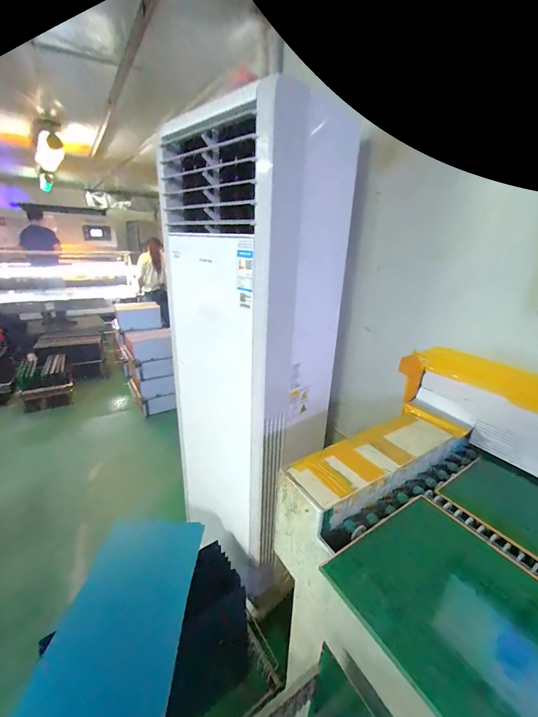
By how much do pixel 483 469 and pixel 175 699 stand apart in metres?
1.172

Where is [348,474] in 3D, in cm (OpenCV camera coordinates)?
(18.2, 26.4, 70.3)

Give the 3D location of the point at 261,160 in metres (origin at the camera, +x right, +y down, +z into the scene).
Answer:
(-0.018, -0.458, 0.715)

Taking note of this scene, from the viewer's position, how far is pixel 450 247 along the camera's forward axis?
0.959 meters

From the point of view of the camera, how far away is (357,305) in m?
1.165

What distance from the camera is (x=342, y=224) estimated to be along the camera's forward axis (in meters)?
0.912

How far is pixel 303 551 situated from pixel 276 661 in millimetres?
704

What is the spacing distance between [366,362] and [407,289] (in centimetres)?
31.6

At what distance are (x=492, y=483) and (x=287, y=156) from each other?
102.4 centimetres

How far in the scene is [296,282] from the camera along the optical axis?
87.3 centimetres

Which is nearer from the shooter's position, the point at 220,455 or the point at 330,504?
the point at 330,504

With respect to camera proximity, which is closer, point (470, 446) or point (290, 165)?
point (290, 165)

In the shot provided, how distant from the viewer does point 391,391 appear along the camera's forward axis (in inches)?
46.80

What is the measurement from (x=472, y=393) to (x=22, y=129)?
8.732 ft

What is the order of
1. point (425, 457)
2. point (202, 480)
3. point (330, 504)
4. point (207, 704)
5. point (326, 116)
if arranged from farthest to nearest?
point (202, 480) > point (207, 704) > point (425, 457) > point (326, 116) > point (330, 504)

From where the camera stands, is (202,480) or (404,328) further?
(202,480)

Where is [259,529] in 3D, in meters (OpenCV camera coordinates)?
(-0.036, 0.643, 1.160)

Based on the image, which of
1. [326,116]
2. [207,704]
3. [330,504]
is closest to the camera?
[330,504]

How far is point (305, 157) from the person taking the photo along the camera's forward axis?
29.32 inches

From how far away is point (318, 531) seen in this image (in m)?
0.618

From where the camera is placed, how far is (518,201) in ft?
2.661

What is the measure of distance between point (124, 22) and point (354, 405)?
1.750m

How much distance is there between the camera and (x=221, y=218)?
97.4 centimetres
